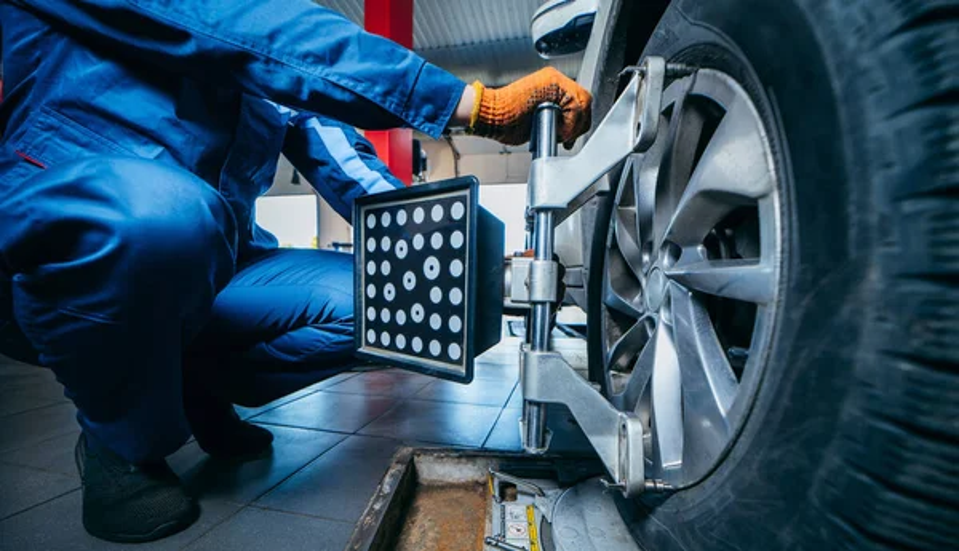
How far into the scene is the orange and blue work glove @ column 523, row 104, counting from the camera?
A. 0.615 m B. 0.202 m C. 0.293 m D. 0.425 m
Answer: A
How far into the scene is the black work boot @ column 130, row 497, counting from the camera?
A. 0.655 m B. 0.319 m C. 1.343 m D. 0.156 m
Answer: A
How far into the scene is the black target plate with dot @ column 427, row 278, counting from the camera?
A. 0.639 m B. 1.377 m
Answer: A
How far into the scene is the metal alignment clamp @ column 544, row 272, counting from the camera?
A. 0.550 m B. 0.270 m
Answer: A
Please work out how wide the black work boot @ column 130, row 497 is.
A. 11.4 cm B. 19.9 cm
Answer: A
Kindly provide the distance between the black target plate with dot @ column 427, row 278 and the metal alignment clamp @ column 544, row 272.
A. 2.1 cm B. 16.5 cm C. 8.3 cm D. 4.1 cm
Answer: B
